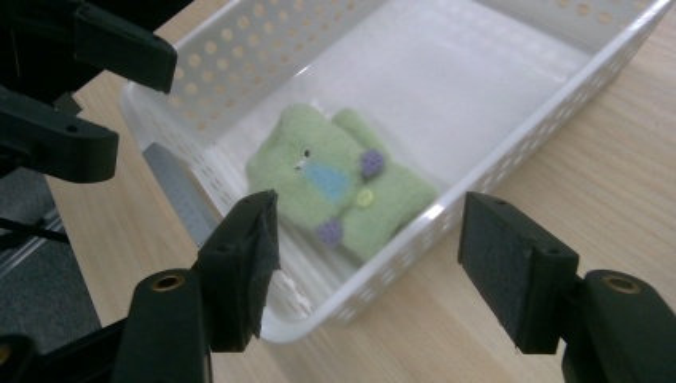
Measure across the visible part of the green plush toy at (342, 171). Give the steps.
True size ≈ 7.2 cm
Opposite edges: (293, 222), (376, 137)
Apparent size = √((376 - 293)² + (222 - 137)²) = 119 px
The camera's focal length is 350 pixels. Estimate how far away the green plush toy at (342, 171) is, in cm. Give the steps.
Distance from the camera = focal length × true size / apparent size = 350 × 7.2 / 119 = 21.2 cm
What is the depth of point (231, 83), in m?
0.277
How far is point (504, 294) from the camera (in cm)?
7.6
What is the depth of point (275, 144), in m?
0.223
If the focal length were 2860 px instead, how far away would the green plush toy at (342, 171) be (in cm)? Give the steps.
Distance from the camera = focal length × true size / apparent size = 2860 × 7.2 / 119 = 173.0 cm
